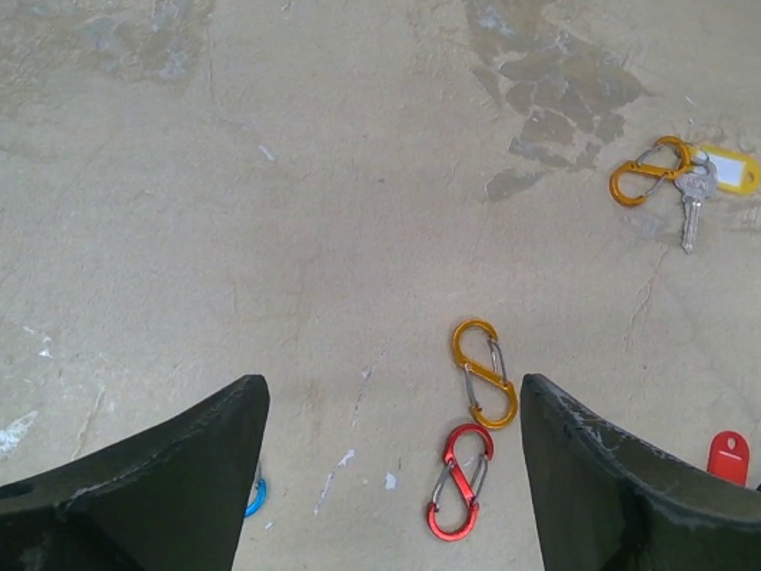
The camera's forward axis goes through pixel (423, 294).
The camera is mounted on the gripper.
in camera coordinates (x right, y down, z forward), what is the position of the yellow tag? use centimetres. 17.6, -6.9, 30.8
